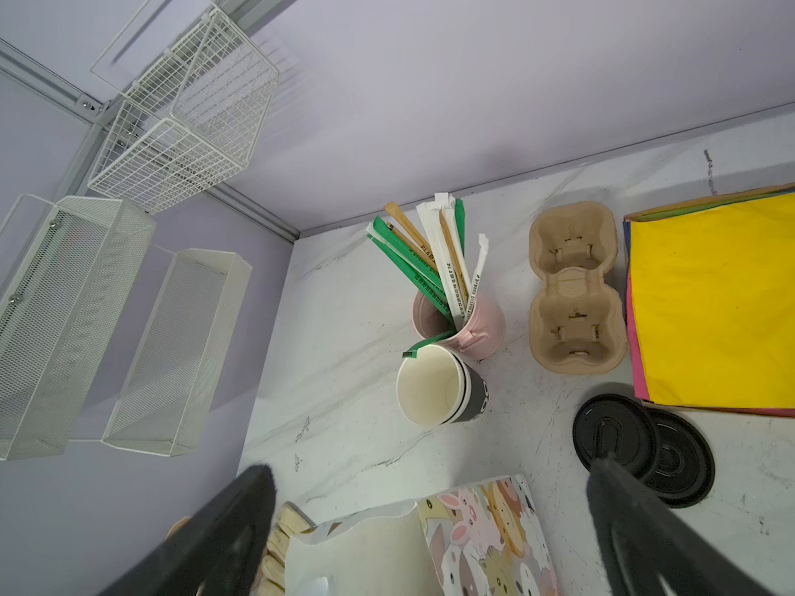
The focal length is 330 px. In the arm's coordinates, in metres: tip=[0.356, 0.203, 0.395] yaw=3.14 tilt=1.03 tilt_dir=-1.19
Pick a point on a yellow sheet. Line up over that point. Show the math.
Yellow sheet: pixel (772, 284)
Going straight down, the gripper lands at: (602, 471)
Offset right in the picture ≈ 0.186 m
Offset up in the picture ≈ 0.153 m
Picture right, in the arm's axes = (cos(yaw), sin(yaw)) = (cos(3.14), sin(3.14)) = (-1.000, 0.002)
Picture up, in the arm's axes = (-sin(yaw), cos(yaw)) = (-0.002, -1.000)
Move = offset right · picture right + offset up · picture up = 0.186 · (-1.000, 0.002) + 0.153 · (-0.002, -1.000) = (-0.186, -0.153) m
New position = tip + move = (0.356, 0.203) + (-0.186, -0.153) = (0.170, 0.050) m
Distance to move = √((-0.186)² + (-0.153)²) = 0.241 m
Lined up to begin with (within 0.02 m)? 0.241 ≥ 0.02, so no
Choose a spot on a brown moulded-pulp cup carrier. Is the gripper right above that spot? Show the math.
Brown moulded-pulp cup carrier: pixel (577, 324)
Going straight down, the gripper lands at: (602, 471)
Offset right in the picture ≈ 0.004 m
Offset up in the picture ≈ 0.160 m
Picture right, in the arm's axes = (cos(yaw), sin(yaw)) = (cos(3.14), sin(3.14)) = (-1.000, 0.002)
Picture up, in the arm's axes = (-sin(yaw), cos(yaw)) = (-0.002, -1.000)
Move = offset right · picture right + offset up · picture up = 0.004 · (-1.000, 0.002) + 0.160 · (-0.002, -1.000) = (-0.004, -0.160) m
New position = tip + move = (0.356, 0.203) + (-0.004, -0.160) = (0.352, 0.043) m
Distance to move = √((-0.004)² + (-0.160)²) = 0.160 m
Lined up (within 0.02 m)? 0.160 ≥ 0.02, so no
